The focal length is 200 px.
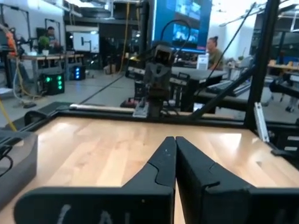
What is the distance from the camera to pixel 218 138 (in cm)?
65.0

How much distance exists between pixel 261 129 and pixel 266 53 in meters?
0.262

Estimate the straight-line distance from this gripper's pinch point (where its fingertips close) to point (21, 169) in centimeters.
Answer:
35.2

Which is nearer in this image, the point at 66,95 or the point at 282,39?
the point at 66,95

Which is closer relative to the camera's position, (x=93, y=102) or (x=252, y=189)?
(x=252, y=189)

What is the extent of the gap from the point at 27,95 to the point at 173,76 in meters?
4.595

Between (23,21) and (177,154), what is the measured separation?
588.0 cm

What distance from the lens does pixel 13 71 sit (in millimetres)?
4305

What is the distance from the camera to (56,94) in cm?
476.6

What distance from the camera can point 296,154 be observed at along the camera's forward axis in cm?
76.3

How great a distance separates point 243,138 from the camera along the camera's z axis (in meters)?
0.663

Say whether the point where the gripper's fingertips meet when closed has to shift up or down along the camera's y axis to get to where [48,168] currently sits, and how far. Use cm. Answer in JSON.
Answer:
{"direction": "down", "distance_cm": 10.1}

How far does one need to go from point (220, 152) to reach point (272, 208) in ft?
1.827

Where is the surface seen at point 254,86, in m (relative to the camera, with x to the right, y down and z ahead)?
(0.380, -0.091, 0.719)

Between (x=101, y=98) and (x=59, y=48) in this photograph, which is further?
(x=59, y=48)

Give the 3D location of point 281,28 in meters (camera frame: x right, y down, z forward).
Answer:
(3.507, -2.229, 5.244)

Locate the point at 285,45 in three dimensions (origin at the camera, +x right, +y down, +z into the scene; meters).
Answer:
(3.709, -1.807, 5.363)

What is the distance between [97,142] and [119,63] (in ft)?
19.724

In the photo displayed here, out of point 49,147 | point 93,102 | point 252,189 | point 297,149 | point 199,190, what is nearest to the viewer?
point 252,189

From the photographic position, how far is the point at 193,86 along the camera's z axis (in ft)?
3.501

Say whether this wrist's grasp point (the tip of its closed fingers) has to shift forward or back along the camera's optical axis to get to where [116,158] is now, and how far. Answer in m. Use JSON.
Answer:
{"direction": "forward", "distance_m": 0.383}

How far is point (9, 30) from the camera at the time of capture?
3920mm

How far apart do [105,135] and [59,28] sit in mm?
5856

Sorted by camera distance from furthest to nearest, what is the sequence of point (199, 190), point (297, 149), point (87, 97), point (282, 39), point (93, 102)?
point (282, 39) → point (87, 97) → point (93, 102) → point (297, 149) → point (199, 190)

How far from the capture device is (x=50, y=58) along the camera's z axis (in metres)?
4.824

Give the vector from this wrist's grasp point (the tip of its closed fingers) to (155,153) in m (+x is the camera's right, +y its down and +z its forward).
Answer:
(-0.010, -0.003, -0.024)

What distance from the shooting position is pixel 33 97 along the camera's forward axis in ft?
14.014
